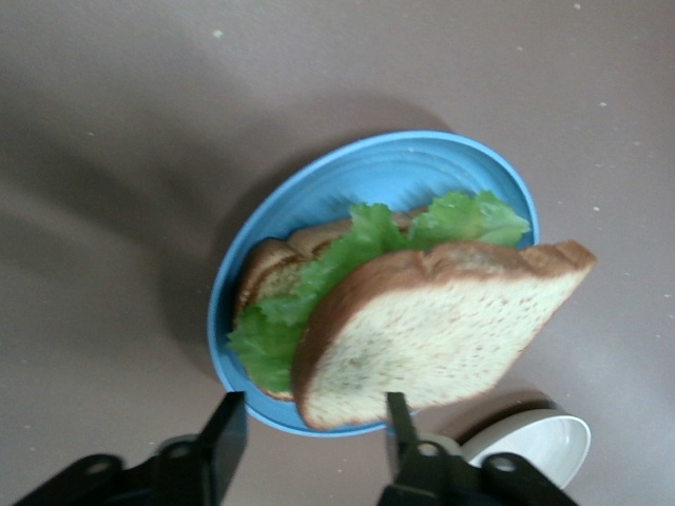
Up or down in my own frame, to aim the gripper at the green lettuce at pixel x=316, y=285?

up

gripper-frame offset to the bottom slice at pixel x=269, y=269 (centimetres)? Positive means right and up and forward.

[-2, +5, +3]

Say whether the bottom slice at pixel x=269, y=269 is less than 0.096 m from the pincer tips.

yes

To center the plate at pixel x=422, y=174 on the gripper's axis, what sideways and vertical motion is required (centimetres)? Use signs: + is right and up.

[+5, +10]

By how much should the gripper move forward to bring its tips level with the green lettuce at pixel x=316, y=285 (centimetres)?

1

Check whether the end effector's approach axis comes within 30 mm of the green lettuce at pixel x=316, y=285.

no

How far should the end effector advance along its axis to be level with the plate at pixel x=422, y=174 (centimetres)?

6

